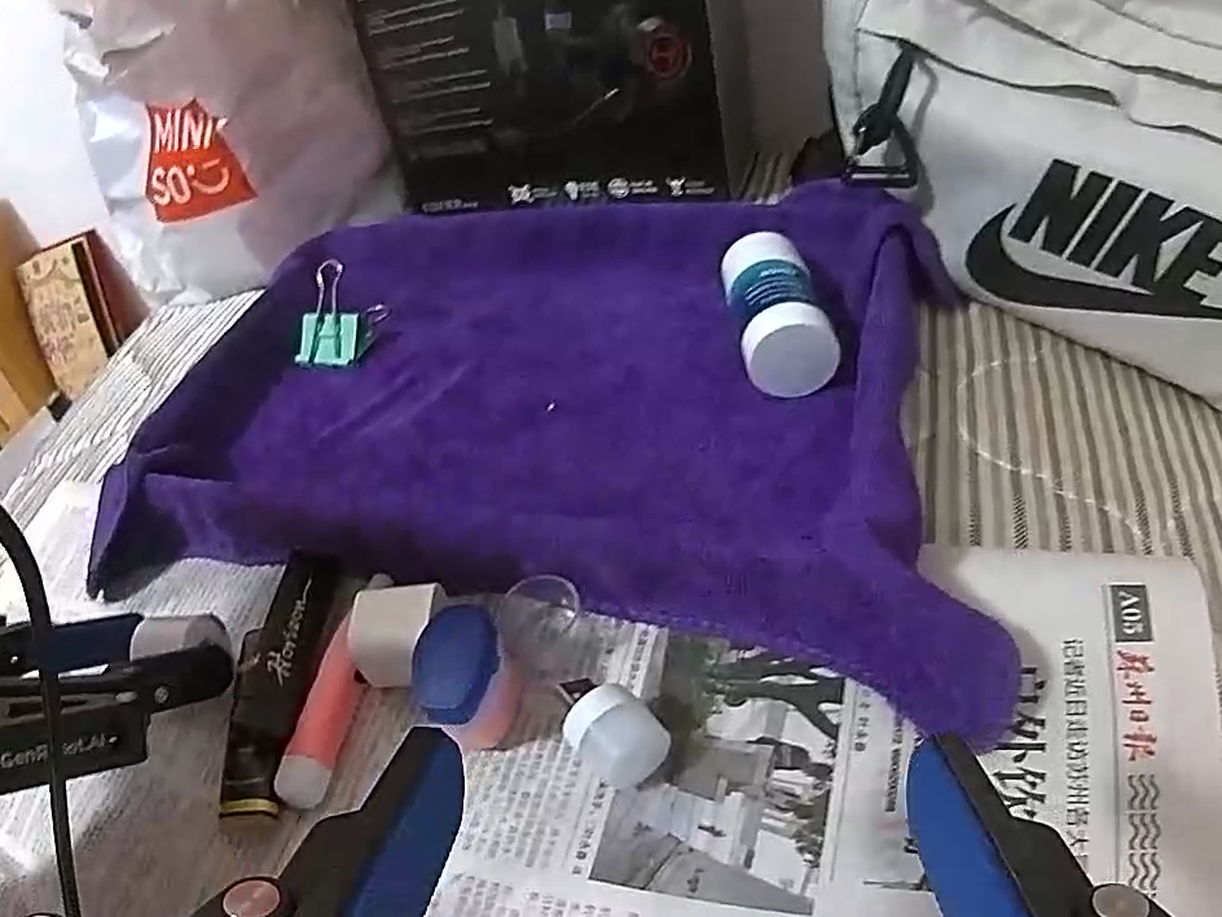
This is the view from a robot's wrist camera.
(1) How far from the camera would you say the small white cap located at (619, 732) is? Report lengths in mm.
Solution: The small white cap located at (619, 732) has a depth from the camera of 210 mm.
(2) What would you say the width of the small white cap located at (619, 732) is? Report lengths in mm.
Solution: From the image, the width of the small white cap located at (619, 732) is estimated at 29 mm.
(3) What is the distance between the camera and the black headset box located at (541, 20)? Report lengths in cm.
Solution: The z-distance from the camera to the black headset box located at (541, 20) is 35.5 cm.
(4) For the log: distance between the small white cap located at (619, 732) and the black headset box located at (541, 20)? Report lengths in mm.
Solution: The distance from the small white cap located at (619, 732) to the black headset box located at (541, 20) is 365 mm.
